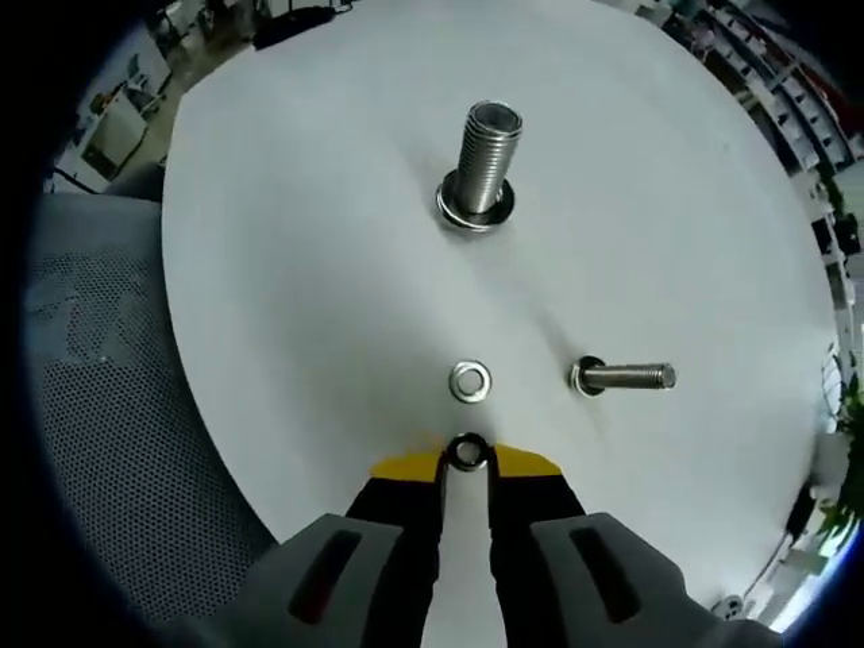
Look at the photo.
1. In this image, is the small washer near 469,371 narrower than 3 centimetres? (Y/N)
Y.
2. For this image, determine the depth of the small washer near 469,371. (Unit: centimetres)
13.1 centimetres.
